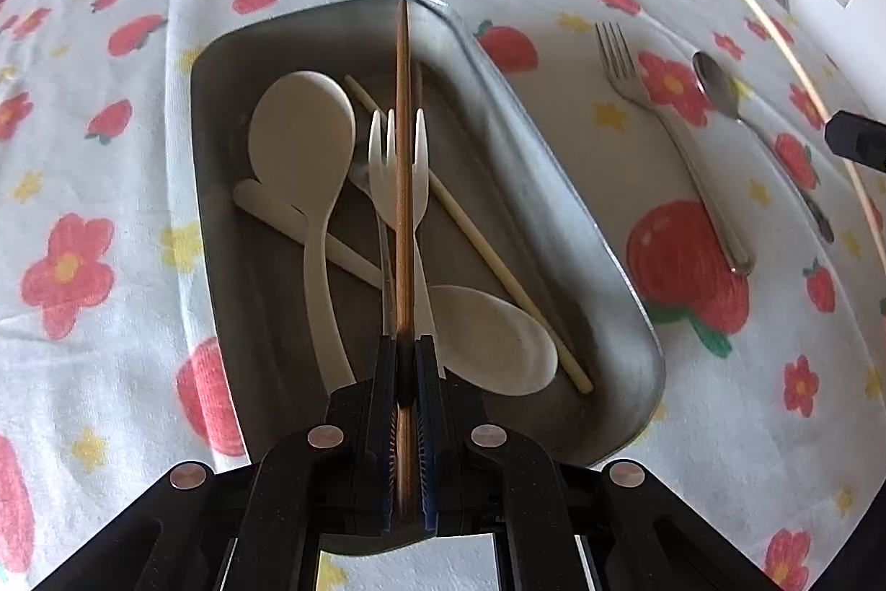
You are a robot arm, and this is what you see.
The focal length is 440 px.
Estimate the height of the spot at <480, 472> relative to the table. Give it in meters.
0.087 metres.
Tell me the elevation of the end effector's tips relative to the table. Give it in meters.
0.038 metres.
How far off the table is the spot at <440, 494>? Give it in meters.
0.091 metres.
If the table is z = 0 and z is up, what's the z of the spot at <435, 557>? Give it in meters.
0.000 metres.
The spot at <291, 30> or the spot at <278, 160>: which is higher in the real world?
The spot at <291, 30>.
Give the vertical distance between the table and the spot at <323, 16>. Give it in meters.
0.049 metres.
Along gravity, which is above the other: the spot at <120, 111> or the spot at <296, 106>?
The spot at <296, 106>.
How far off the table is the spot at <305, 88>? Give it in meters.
0.034 metres.
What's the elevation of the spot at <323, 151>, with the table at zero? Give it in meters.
0.023 metres.
